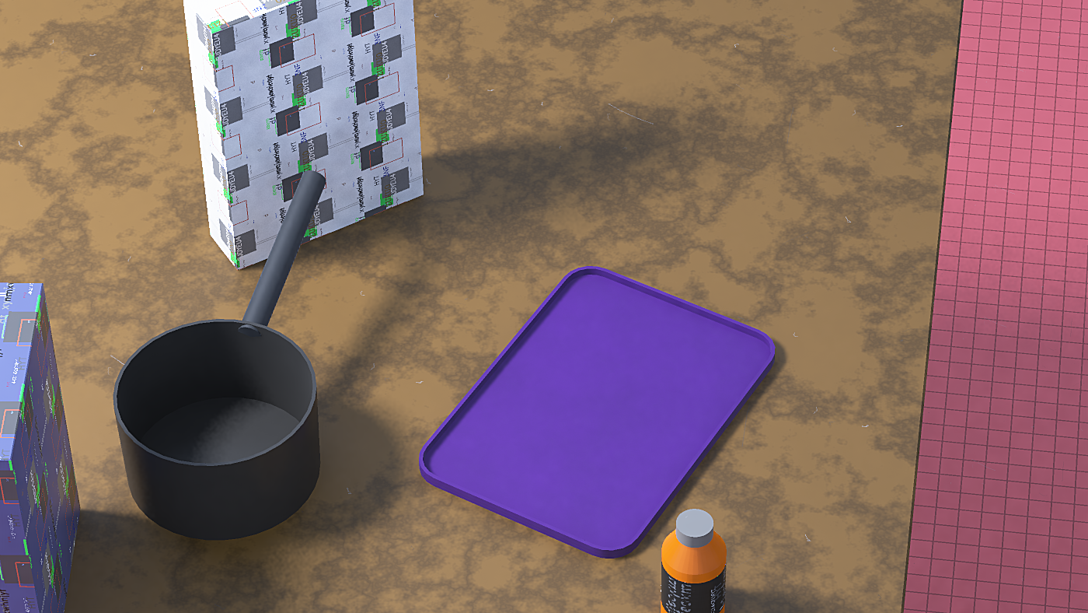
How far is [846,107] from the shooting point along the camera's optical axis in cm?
324.1

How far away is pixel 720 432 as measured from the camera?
2.940 metres

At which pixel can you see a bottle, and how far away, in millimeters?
[693, 566], 2732 millimeters

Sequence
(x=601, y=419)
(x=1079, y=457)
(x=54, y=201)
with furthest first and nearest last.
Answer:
1. (x=1079, y=457)
2. (x=54, y=201)
3. (x=601, y=419)

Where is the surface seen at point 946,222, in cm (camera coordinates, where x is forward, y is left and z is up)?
(445.3, -52.5, 10.9)

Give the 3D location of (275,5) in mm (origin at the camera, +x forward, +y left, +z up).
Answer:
(2921, 229, 257)

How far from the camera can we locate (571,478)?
9.533ft

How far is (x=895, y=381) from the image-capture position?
298.5cm

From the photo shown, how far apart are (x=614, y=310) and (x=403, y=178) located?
0.243m

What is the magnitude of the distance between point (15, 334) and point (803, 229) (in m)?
0.801

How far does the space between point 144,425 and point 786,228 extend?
24.36 inches

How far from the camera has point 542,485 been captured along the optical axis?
2901 millimetres

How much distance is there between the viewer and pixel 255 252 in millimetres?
3093

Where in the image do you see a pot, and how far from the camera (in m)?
(225,411), 2.967 m

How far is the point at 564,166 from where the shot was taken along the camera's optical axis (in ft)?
10.460

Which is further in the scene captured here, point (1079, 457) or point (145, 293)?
point (1079, 457)

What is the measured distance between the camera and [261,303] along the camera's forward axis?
2.926 metres

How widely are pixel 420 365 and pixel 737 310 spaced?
0.949 feet

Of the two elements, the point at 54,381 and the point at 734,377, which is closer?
the point at 54,381
